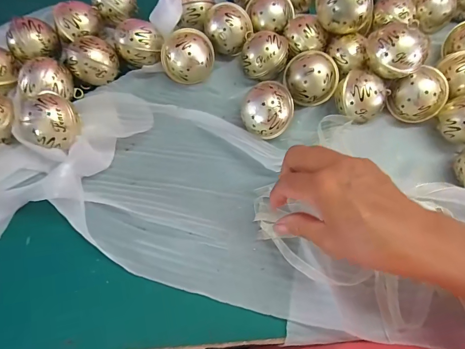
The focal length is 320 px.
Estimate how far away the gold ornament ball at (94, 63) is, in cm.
36.7
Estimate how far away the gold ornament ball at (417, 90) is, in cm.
36.2
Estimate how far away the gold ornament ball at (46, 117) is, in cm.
33.0
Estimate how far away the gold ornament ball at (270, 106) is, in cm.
34.8
